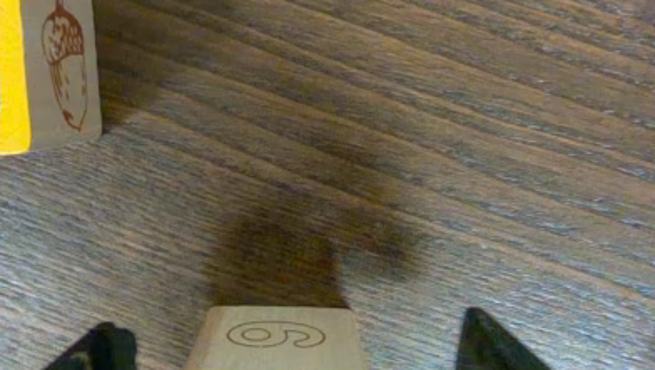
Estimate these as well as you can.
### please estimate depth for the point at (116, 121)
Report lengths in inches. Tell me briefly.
It's about 4.3 inches away.

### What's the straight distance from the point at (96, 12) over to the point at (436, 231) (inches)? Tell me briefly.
3.3 inches

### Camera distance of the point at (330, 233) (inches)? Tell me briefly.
Roughly 4.5 inches.

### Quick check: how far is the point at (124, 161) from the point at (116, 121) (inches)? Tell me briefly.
Approximately 0.3 inches.

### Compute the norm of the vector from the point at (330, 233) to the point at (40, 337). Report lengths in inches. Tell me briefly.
It comes to 2.6 inches.

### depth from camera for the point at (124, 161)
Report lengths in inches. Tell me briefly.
4.3 inches.

